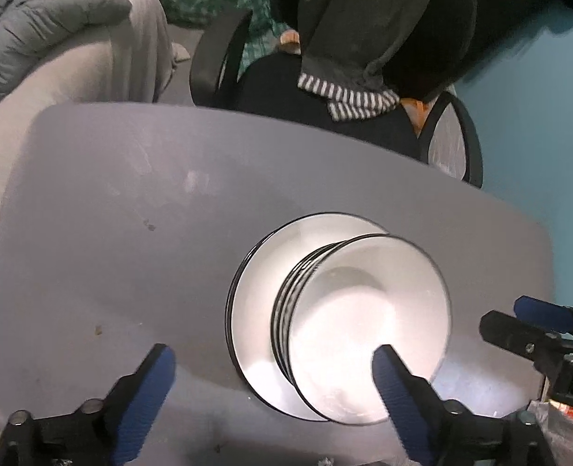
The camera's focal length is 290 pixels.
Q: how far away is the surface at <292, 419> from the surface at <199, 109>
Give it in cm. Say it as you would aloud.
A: thirty centimetres
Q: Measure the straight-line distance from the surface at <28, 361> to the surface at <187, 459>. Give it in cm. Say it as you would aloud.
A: sixteen centimetres
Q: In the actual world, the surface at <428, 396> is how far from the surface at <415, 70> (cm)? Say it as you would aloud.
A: seventy-four centimetres
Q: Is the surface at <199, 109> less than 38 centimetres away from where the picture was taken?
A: yes
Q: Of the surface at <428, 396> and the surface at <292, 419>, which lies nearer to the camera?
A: the surface at <428, 396>
